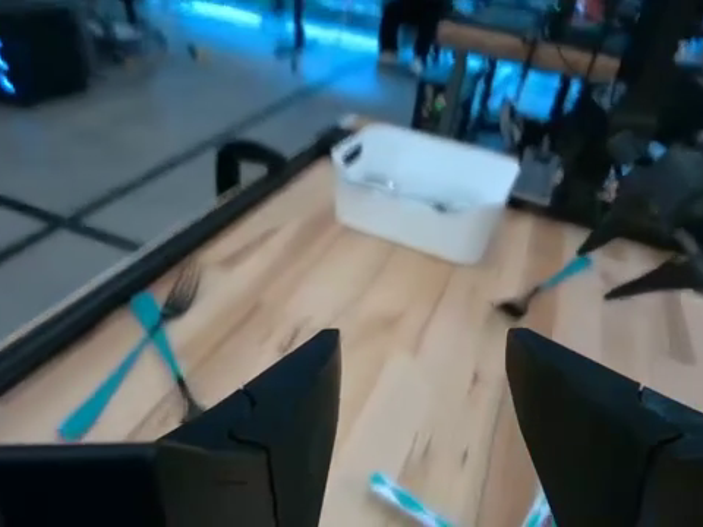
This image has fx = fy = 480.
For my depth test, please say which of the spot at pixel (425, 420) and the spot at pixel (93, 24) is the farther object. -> the spot at pixel (93, 24)
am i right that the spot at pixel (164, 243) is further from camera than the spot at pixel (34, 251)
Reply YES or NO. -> NO
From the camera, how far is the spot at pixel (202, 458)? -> 43mm
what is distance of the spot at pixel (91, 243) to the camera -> 1927mm
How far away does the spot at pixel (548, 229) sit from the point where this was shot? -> 601mm
